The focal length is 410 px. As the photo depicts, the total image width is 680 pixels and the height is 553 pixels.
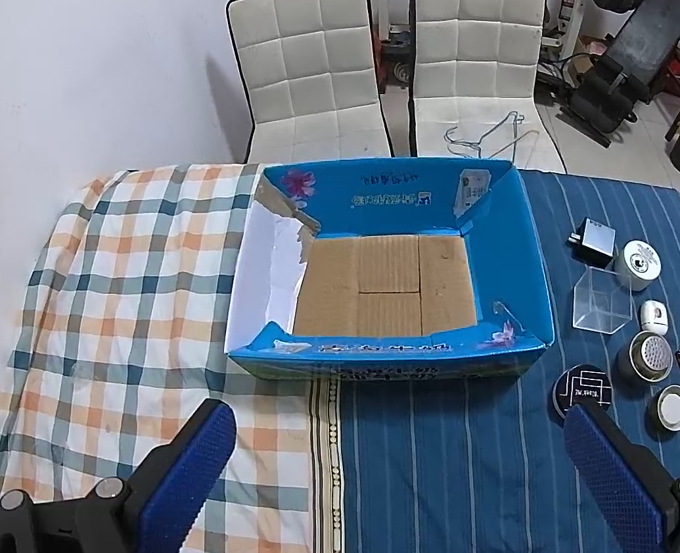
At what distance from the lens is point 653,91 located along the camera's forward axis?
1.556m

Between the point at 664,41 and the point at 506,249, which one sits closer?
the point at 506,249

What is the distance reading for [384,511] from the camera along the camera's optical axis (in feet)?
1.315

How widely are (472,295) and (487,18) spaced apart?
89.6 cm

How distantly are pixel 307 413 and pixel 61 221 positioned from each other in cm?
56.8

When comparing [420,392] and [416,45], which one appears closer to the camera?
[420,392]

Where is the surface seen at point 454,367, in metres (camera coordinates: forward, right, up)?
(0.406, 0.120, -0.096)

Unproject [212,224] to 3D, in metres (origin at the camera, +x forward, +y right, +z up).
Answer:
(0.621, -0.206, 0.082)

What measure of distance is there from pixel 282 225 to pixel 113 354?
12.86 inches

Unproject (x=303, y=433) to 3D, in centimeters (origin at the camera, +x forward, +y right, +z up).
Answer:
(45.6, -4.8, -18.6)

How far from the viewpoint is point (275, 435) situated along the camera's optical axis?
1.503ft

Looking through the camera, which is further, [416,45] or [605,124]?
[605,124]

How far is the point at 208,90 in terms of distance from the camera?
1.160 meters

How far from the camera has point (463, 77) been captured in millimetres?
1079

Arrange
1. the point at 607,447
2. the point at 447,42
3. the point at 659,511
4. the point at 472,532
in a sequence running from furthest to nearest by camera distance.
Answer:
the point at 447,42
the point at 472,532
the point at 607,447
the point at 659,511

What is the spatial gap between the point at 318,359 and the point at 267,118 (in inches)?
39.61

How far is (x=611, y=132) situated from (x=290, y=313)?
5.690 feet

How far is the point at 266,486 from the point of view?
43.0 cm

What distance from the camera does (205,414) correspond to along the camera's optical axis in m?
0.107

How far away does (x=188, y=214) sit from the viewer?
639 millimetres

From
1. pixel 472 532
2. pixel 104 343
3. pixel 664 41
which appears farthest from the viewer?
pixel 664 41

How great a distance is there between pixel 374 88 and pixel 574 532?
1.179 meters

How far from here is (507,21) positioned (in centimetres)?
91.1
